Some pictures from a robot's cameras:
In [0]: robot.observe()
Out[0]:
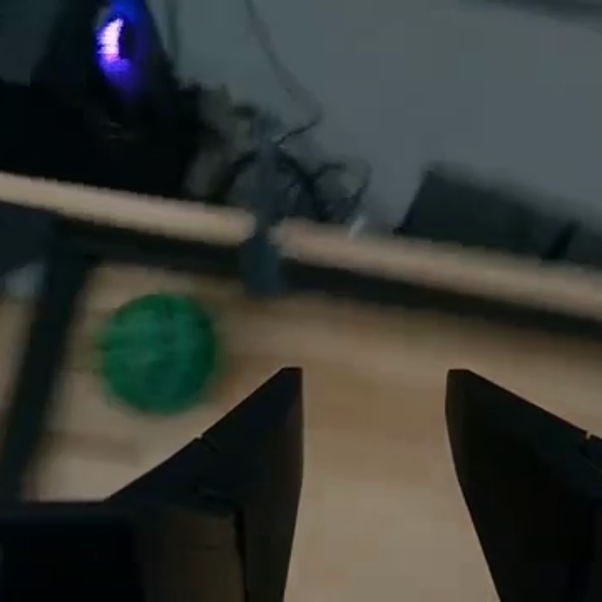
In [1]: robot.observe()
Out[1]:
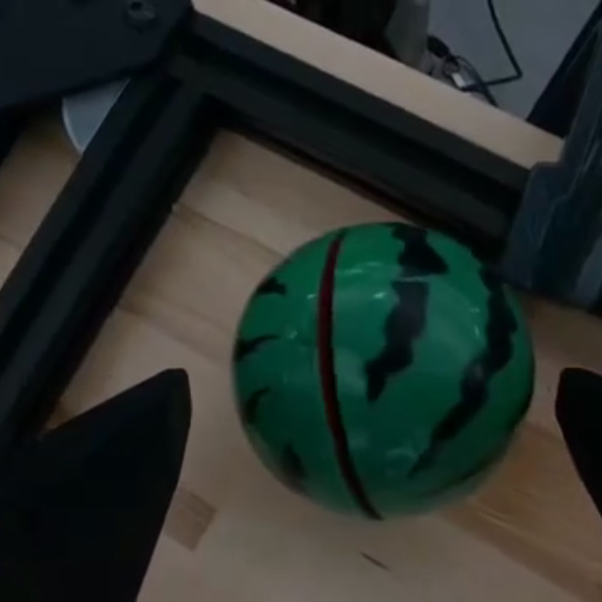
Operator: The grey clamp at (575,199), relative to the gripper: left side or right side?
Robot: right
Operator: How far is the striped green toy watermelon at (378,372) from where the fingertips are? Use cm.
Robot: 1.2 cm
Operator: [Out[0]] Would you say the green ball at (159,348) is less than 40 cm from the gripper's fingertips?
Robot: yep
